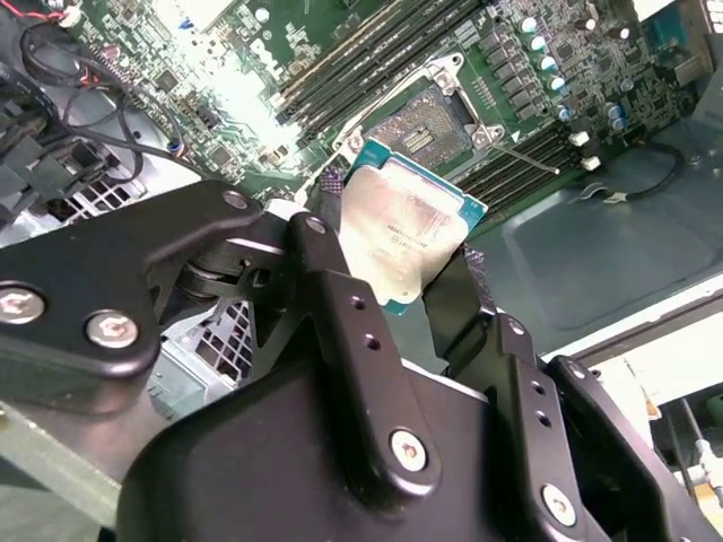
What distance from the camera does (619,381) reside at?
0.404 m

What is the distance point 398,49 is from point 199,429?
0.897 ft

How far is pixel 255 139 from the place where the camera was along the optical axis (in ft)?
1.035

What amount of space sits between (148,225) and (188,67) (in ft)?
0.829

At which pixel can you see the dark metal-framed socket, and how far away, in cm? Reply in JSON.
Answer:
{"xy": [435, 119], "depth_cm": 30.0}

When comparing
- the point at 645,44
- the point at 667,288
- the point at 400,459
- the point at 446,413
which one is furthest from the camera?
the point at 645,44

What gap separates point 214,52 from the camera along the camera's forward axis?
286 mm

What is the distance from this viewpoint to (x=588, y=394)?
0.342 feet

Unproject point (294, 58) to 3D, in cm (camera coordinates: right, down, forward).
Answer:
(-4.2, -13.5, 28.6)

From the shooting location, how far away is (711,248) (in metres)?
0.213

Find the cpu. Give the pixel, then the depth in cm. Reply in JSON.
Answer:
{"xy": [407, 232], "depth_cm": 14.5}

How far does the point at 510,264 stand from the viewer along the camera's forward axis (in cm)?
30.3

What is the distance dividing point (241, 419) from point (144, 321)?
0.021 m

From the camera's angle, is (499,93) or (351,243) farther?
(499,93)

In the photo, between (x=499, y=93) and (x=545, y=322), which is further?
(x=499, y=93)

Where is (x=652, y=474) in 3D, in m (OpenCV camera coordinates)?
(0.056, 0.040, 0.085)

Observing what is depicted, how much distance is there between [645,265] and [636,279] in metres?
0.010

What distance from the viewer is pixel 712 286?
19.0cm

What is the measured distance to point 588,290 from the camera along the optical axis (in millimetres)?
241
